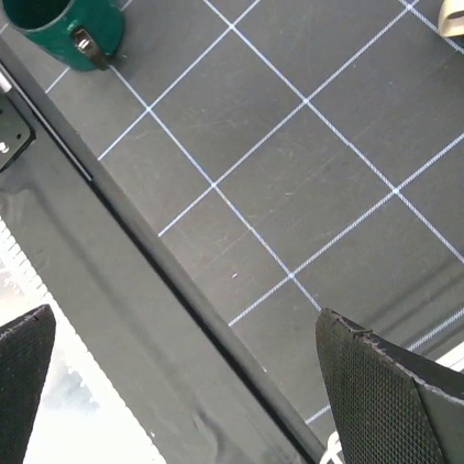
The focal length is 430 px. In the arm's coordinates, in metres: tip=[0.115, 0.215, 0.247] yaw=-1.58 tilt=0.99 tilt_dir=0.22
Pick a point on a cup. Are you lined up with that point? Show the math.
Cup: at (81, 32)
Spot straight below the gripper: (278, 305)
Error right in the picture ≈ -0.155 m
Error up in the picture ≈ 0.234 m
Picture right, in the arm's axes = (cos(yaw), sin(yaw)) = (cos(-1.58), sin(-1.58)) = (-0.009, -1.000)
Picture up, in the arm's axes = (-sin(yaw), cos(yaw)) = (1.000, -0.009)
Move = error right · picture right + error up · picture up = -0.155 · (-0.009, -1.000) + 0.234 · (1.000, -0.009) = (0.235, 0.153) m
New position = tip + move = (0.115, 0.215) + (0.235, 0.153) = (0.350, 0.368) m
Length of the move = √(0.235² + 0.153²) = 0.280 m
Lined up (within 0.02 m)? 0.280 ≥ 0.02, so no
